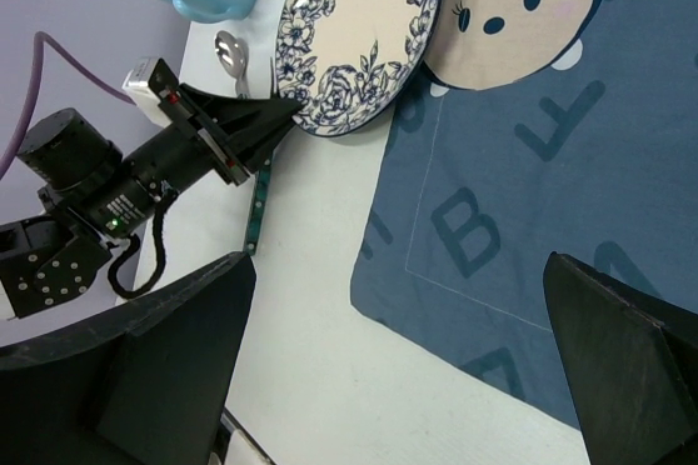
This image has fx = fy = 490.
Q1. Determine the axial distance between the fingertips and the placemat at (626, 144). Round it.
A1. 12 centimetres.

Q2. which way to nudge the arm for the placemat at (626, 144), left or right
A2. Right.

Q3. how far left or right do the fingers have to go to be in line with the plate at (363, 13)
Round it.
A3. 3 centimetres left.

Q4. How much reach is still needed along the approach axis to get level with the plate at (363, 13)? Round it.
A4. 34 centimetres.

